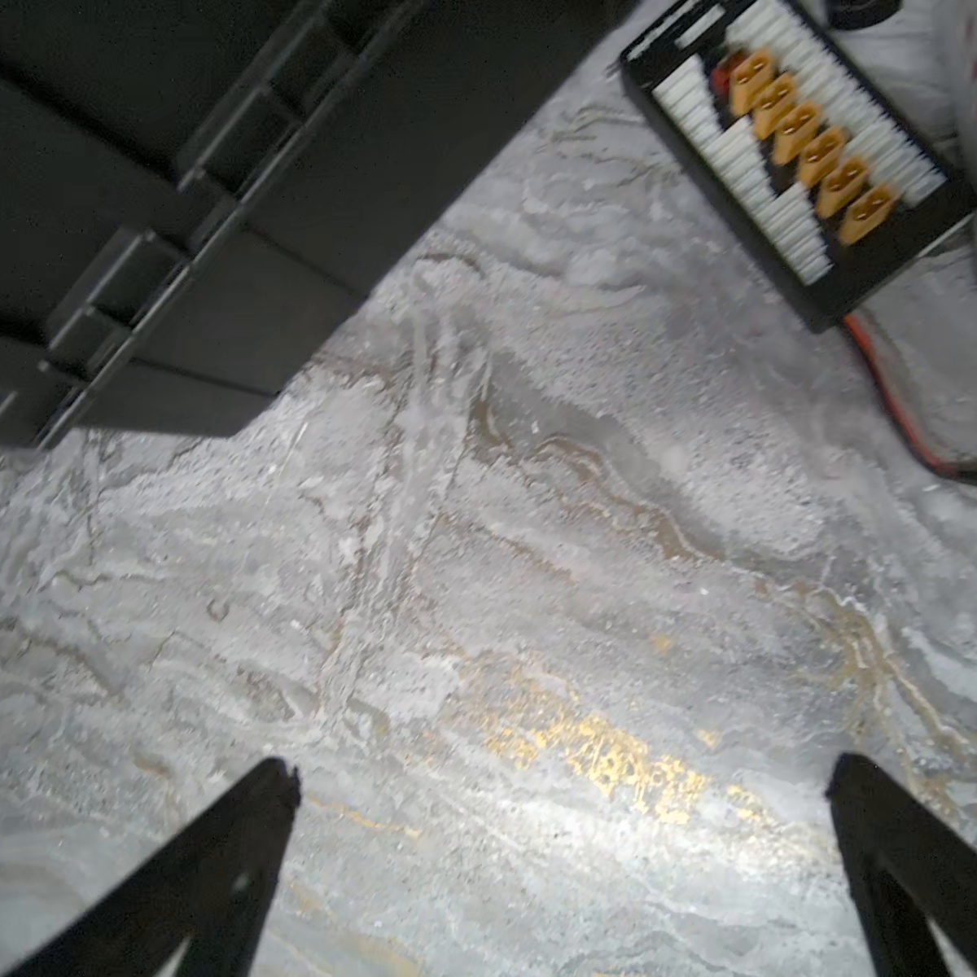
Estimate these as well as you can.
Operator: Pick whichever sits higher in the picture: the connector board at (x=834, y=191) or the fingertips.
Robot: the connector board at (x=834, y=191)
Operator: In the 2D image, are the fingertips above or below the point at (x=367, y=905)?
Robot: above
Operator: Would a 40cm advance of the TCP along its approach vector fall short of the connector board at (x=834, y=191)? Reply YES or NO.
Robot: NO
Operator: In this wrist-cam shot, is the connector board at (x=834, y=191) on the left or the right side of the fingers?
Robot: right
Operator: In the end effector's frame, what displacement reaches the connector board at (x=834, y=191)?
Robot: 9.8cm right / 8.7cm up / 16.9cm forward
